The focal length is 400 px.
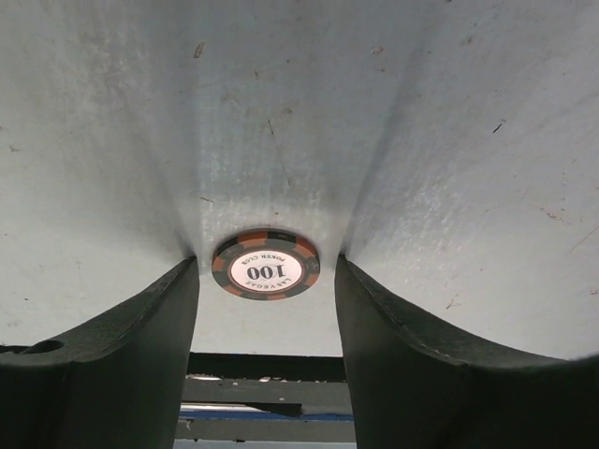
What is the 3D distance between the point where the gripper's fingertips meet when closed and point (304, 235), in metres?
0.022

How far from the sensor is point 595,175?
0.412ft

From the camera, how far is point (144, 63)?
0.293 feet

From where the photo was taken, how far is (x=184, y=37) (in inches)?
3.39

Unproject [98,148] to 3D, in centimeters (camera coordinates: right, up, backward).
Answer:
(-5.5, 2.1, -10.6)

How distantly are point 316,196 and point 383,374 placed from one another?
56 mm

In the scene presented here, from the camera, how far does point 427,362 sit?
0.067 meters

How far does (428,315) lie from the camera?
0.095 metres

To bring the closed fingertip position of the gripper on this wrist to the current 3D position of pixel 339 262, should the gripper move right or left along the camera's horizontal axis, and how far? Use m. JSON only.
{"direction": "right", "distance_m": 0.027}

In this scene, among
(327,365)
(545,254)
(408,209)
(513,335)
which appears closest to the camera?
(408,209)

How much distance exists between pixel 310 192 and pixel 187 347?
0.205ft

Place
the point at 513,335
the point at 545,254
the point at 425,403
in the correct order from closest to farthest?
the point at 425,403, the point at 545,254, the point at 513,335

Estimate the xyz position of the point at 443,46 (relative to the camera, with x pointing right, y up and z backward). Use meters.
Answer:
(0.032, 0.040, -0.092)

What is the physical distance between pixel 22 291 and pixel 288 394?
0.529 ft

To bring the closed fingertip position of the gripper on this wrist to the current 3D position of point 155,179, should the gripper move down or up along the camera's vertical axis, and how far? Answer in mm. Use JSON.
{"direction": "up", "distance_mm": 30}

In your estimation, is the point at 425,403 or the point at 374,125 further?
the point at 374,125

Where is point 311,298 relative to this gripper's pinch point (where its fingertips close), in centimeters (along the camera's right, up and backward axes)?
(1.7, -1.4, -2.1)

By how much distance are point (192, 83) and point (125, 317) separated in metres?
0.057

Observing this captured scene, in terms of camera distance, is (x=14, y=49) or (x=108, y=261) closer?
(x=14, y=49)

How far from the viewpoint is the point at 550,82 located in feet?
0.332

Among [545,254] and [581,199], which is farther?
[545,254]

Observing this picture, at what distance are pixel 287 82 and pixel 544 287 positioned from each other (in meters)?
0.142

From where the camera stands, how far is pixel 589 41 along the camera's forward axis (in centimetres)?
9.4

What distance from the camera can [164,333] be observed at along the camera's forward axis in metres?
0.095

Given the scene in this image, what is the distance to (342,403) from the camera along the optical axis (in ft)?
0.864

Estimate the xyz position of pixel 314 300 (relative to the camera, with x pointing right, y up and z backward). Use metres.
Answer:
(0.006, -0.032, -0.171)

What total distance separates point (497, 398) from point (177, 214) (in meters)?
0.102
